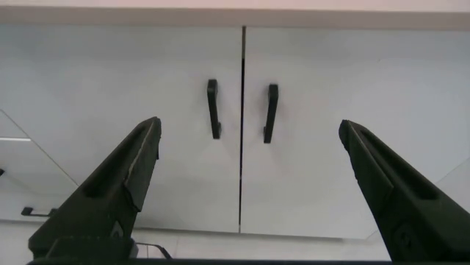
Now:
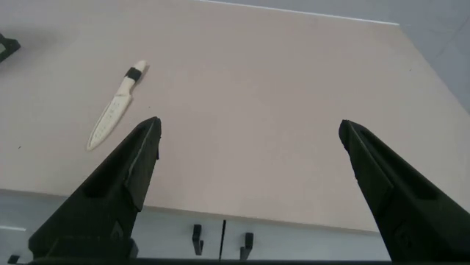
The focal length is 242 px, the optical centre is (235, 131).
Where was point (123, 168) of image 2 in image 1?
on the gripper
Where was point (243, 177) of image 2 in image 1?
out of view
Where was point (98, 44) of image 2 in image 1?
out of view
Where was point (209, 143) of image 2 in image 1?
out of view
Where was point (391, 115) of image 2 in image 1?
out of view
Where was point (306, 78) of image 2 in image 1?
out of view
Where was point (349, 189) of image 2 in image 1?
out of view
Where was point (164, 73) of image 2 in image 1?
out of view
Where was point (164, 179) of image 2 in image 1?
out of view
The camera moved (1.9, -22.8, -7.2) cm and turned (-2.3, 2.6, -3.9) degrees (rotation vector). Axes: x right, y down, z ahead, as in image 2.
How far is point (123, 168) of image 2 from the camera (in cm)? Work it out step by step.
Match in image 1: it moves with the camera, so can't triangulate
Depth by eye ~ 8.6 cm
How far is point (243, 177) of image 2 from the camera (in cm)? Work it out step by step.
Match in image 1: out of view, so can't triangulate
Depth by eye ~ 32.0 cm
